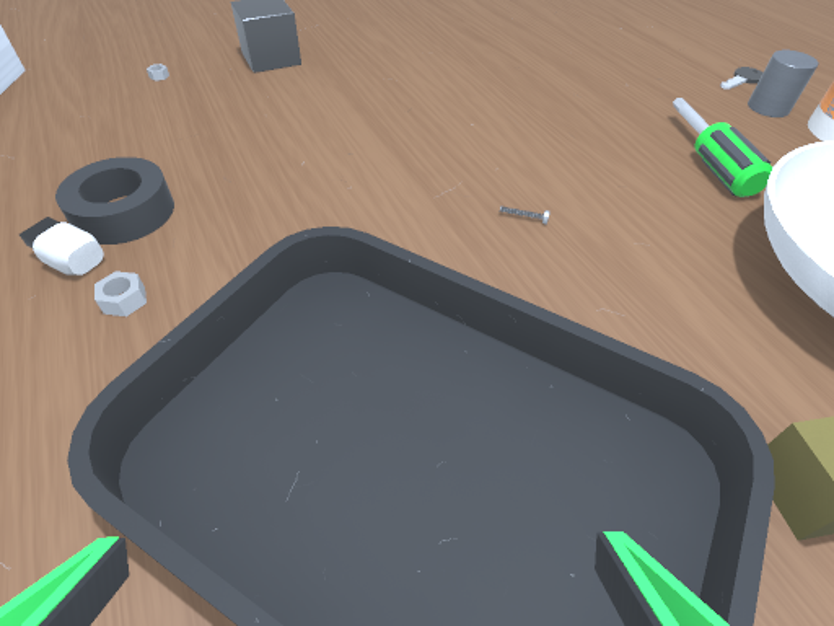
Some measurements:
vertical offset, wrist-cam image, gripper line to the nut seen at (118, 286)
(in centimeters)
up 3.7 cm

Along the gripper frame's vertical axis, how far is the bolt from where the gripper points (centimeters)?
up 7.2 cm

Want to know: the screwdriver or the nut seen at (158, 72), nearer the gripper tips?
the screwdriver

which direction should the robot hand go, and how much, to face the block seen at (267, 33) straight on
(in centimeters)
left 9.8 cm, up 20.9 cm

